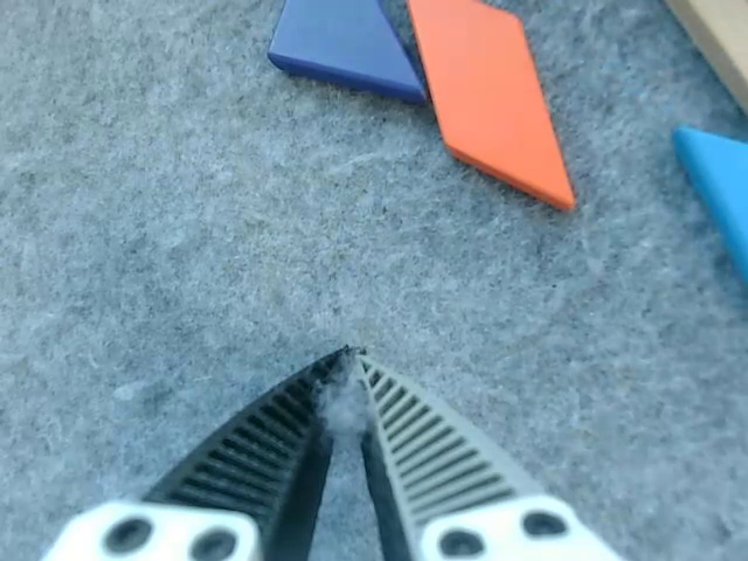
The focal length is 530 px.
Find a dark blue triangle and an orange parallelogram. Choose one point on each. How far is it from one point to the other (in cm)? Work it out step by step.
Dark blue triangle: pixel (338, 42), depth ≈ 13.9 cm
Orange parallelogram: pixel (491, 94), depth ≈ 12.8 cm
Offset across the image ≈ 4.1 cm
Depth offset = 13.9 - 12.8 = 1.1 cm
Total distance = √(offset across the image² + depth offset²) = √(4.1² + 1.1²) = 4.2 cm
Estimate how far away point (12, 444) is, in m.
0.171
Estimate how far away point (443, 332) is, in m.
0.135
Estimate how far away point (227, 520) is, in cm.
7.3
